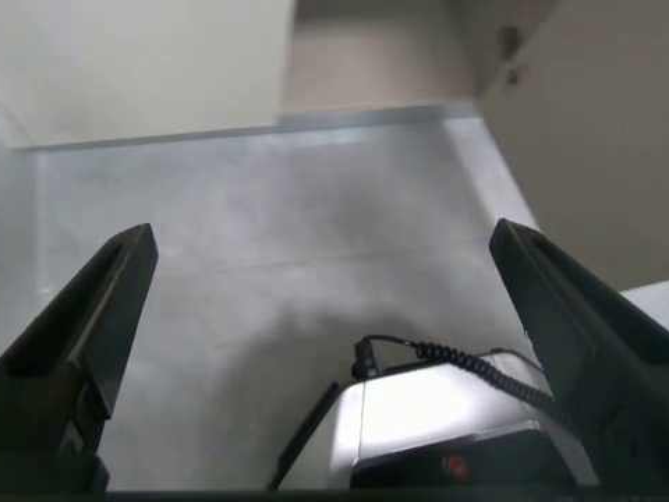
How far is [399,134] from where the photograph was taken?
0.977m

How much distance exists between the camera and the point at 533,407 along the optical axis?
59.4cm

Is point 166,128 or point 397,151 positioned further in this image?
point 397,151

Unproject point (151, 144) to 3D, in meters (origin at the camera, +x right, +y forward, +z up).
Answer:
(-0.357, 0.852, 0.208)

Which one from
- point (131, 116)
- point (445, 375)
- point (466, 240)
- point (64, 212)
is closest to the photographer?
point (445, 375)

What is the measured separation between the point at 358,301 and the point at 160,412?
0.397 meters

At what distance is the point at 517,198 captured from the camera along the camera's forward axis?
3.245ft

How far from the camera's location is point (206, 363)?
2.508 ft

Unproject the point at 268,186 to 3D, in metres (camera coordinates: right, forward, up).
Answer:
(-0.131, 0.883, 0.127)

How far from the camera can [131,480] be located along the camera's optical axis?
2.259 feet

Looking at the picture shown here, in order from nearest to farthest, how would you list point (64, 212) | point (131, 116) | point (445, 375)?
1. point (445, 375)
2. point (131, 116)
3. point (64, 212)

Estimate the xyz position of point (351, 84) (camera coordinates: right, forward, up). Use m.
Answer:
(0.030, 0.833, 0.303)

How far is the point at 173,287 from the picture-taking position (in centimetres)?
79.1

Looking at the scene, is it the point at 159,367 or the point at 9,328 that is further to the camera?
the point at 159,367

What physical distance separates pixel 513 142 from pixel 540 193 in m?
0.102

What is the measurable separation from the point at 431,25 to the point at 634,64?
0.417 metres

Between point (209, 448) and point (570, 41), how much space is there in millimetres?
823

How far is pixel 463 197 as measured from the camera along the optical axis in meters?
0.965

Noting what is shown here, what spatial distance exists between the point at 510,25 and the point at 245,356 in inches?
28.08

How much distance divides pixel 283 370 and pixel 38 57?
0.587 metres

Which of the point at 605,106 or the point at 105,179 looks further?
the point at 105,179

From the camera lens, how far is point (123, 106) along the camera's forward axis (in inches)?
25.43

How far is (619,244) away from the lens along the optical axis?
0.689m
